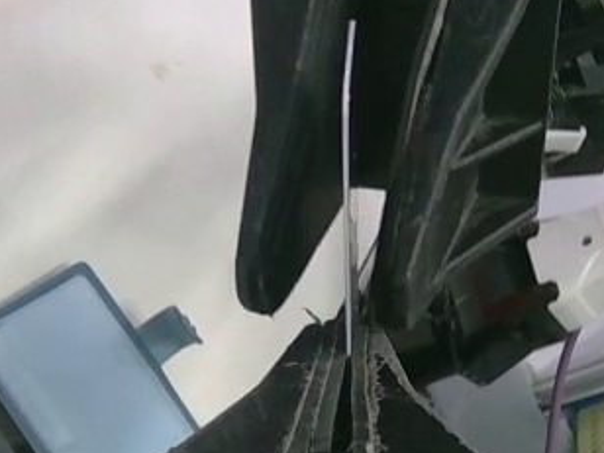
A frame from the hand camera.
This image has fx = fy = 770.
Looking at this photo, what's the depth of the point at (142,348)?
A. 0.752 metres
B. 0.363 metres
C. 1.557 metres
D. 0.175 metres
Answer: B
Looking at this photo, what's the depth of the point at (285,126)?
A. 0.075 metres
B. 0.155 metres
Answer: B
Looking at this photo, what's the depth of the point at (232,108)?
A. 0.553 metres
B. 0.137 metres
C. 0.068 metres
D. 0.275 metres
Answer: A
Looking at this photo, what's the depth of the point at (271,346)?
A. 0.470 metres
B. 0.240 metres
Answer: A
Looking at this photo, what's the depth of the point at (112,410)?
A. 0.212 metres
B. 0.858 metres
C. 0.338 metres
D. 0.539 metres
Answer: C
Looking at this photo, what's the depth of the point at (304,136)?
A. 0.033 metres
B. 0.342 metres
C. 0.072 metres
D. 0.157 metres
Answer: D
